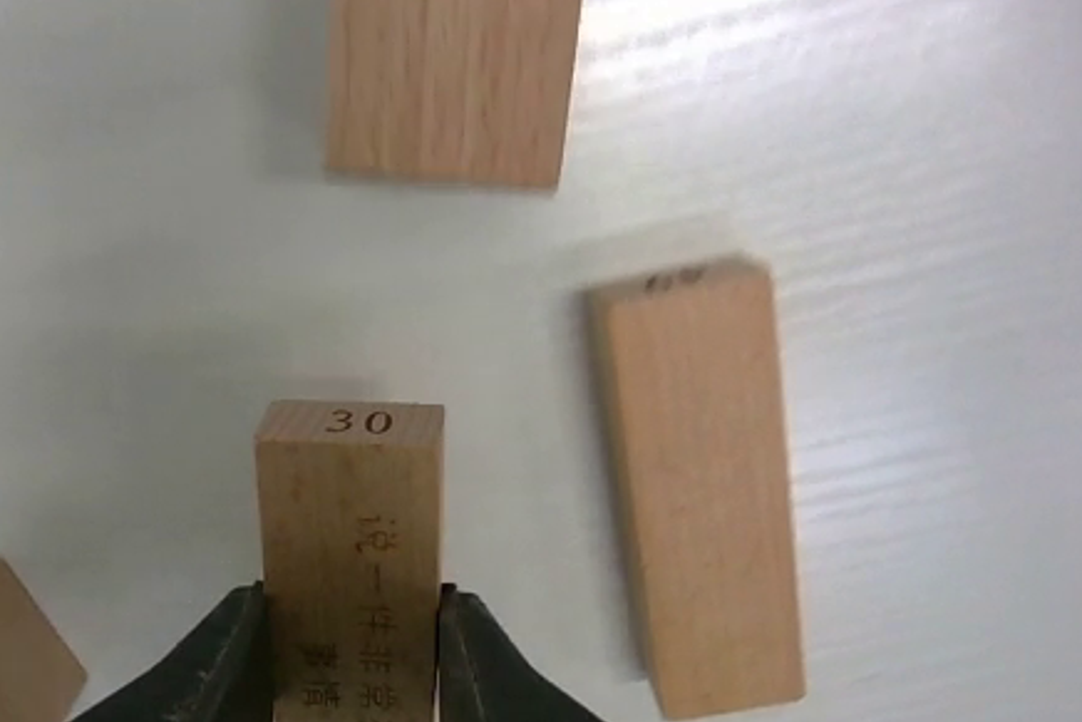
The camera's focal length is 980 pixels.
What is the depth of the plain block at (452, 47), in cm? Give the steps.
Real size ≈ 2.8 cm
Opposite edges: (332, 37), (574, 58)
Size in pixels = √((574 - 332)² + (58 - 37)²) = 243 px
Depth = focal length · real size / size in pixels = 980 · 2.8 / 243 = 11.3 cm
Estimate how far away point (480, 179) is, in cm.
11.9
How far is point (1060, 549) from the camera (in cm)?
16.6
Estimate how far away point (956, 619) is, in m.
0.172
